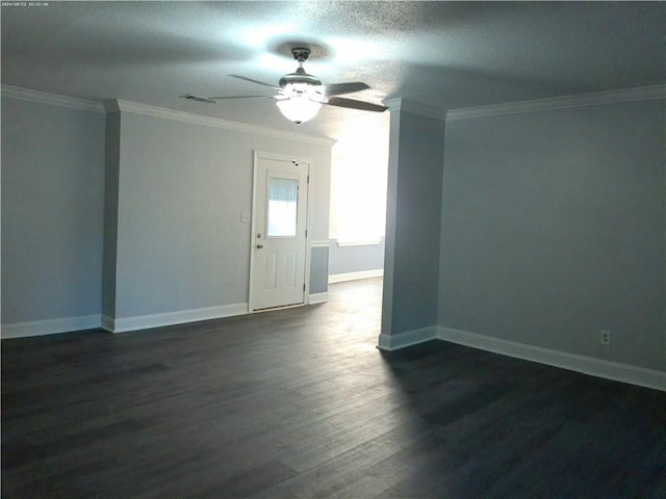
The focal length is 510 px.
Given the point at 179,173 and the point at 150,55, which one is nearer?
the point at 150,55

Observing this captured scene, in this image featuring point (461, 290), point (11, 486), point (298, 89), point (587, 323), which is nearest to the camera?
point (11, 486)

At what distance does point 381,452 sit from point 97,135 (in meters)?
4.40

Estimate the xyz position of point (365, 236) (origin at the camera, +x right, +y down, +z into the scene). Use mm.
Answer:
(666, -264, 10383)

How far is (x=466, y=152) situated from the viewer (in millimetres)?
5332

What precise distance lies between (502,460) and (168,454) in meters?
1.86

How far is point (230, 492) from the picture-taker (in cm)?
245

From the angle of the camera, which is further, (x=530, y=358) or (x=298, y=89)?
(x=530, y=358)

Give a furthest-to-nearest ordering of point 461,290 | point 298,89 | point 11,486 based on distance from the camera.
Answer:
point 461,290
point 298,89
point 11,486

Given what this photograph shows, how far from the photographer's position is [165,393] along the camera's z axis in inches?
146

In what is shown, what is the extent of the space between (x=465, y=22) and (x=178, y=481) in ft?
9.31

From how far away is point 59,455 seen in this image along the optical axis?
2730 millimetres

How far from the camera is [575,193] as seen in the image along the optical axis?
457 centimetres

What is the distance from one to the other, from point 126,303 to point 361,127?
3.37m

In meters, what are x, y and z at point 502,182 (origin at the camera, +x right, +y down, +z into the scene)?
(1.68, -0.67, 5.07)

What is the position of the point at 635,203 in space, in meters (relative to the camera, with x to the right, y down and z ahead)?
(2.50, -0.38, 4.23)

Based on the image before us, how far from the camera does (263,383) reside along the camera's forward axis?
402 cm

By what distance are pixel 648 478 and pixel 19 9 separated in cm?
429

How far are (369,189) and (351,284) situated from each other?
7.14 ft

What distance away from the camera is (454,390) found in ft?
13.1

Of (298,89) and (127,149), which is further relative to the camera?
(127,149)

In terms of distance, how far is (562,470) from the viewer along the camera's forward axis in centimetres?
279

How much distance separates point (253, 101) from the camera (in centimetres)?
496
